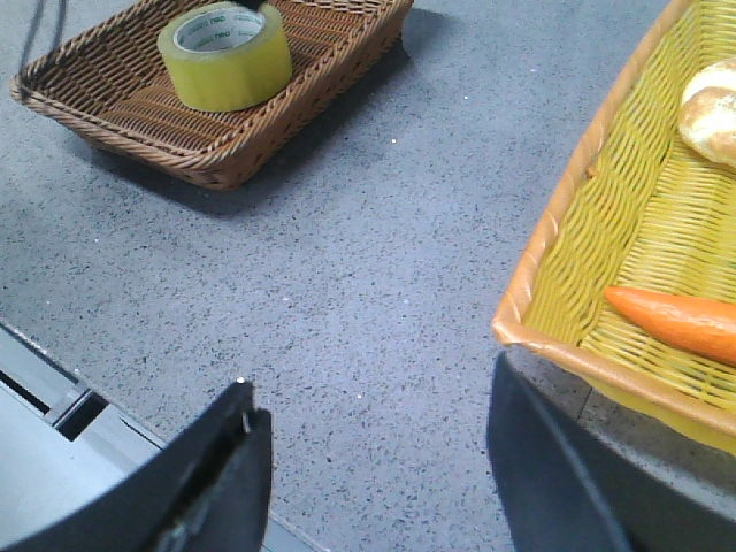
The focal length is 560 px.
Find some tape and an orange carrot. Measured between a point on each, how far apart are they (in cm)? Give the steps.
Tape: pixel (223, 51), depth ≈ 47.3 cm
Orange carrot: pixel (696, 324), depth ≈ 29.4 cm
Offset across the image ≈ 35.4 cm
Depth offset = 47.3 - 29.4 = 17.9 cm
Total distance = sqrt(offset across the image^2 + depth offset^2) = sqrt(35.4^2 + 17.9^2) = 39.7 cm
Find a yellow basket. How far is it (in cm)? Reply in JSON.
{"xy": [639, 215], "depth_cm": 37.8}
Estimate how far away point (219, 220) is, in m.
0.44
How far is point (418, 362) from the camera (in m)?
0.34
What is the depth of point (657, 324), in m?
0.30
